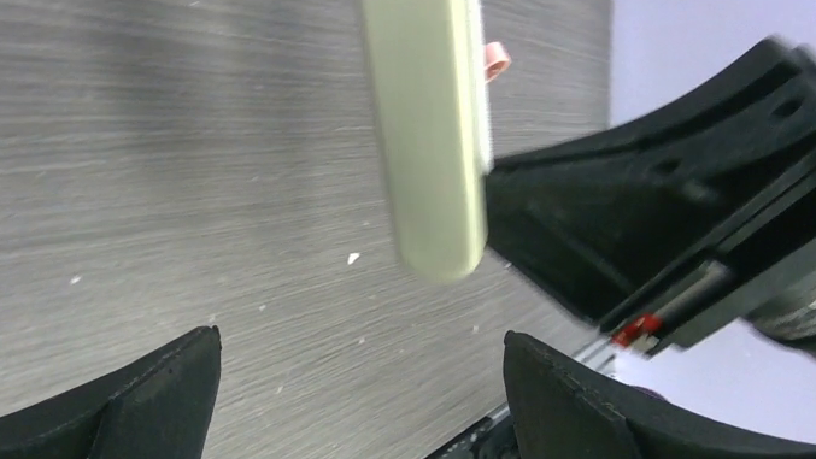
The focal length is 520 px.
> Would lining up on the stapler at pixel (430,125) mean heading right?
yes
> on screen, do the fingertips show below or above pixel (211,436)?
above
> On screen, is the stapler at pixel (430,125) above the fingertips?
yes
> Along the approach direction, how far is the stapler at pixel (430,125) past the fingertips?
4.2 cm
